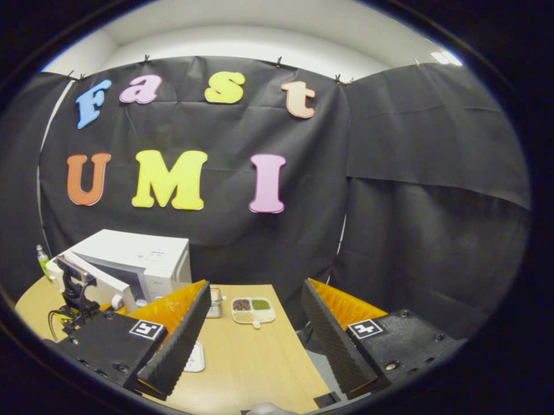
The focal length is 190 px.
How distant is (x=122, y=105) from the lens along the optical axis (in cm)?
53.0

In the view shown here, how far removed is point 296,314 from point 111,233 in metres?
1.248

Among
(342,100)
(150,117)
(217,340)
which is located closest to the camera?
(217,340)

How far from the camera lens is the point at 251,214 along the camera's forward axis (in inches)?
34.16

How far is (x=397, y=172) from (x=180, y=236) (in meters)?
1.043

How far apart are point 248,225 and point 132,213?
58.3 centimetres

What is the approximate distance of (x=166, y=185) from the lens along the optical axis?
73.8 cm

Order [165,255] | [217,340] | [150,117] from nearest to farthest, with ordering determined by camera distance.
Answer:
[217,340] < [165,255] < [150,117]

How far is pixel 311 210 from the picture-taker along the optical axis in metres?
0.939

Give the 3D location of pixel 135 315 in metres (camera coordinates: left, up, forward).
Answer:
(0.078, -0.072, 0.064)

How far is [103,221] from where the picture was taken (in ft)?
1.979

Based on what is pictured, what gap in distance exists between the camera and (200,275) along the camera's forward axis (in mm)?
831

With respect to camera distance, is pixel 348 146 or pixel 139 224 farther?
pixel 348 146

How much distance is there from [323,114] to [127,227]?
3.957 feet

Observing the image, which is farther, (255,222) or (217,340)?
(255,222)

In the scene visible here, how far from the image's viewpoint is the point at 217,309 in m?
0.531

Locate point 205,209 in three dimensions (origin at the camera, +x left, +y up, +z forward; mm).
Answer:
(332, -10, 811)

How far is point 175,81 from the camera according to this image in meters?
0.631

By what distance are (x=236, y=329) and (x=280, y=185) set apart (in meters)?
0.719

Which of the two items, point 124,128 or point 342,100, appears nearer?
point 124,128

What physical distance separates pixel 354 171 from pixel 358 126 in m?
0.287

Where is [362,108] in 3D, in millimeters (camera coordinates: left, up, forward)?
(-488, 604, 786)

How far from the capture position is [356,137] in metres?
0.860
